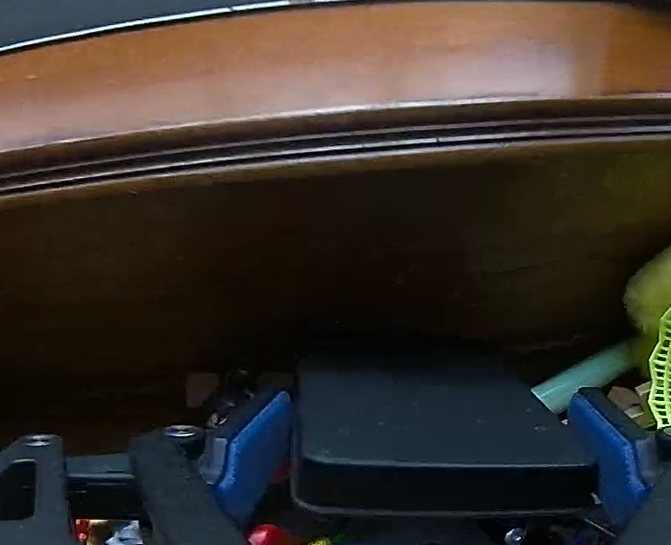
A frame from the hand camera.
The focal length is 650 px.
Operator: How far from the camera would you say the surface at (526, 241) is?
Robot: 19 centimeters.
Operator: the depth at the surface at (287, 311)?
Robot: 20 centimeters.
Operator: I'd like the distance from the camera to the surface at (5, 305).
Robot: 19 centimeters.
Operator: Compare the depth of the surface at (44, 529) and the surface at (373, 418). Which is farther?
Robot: The surface at (373, 418).
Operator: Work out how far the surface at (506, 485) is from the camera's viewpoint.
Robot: 12 centimeters.
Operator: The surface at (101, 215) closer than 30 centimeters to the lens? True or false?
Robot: True.
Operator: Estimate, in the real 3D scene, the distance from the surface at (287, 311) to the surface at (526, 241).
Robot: 7 centimeters.
